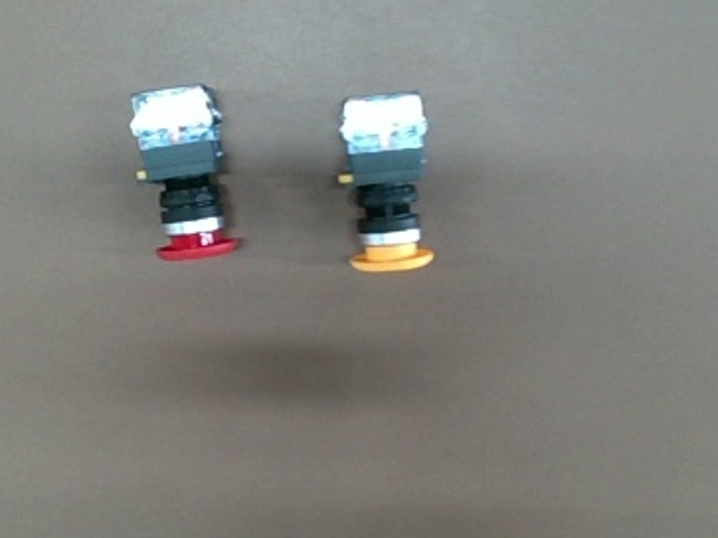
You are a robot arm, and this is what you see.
sensor-to-spot at (596,163) distance:
37.9 centimetres.
the spot at (339,531) depth beyond the spot at (406,210):
5.8 centimetres.
the spot at (629,161) range from camera:
38.0 centimetres.
the spot at (386,515) depth from viewpoint:
41.7 centimetres.
estimated depth of the spot at (629,32):
36.7 centimetres.
the spot at (171,34) depth:
35.8 centimetres.
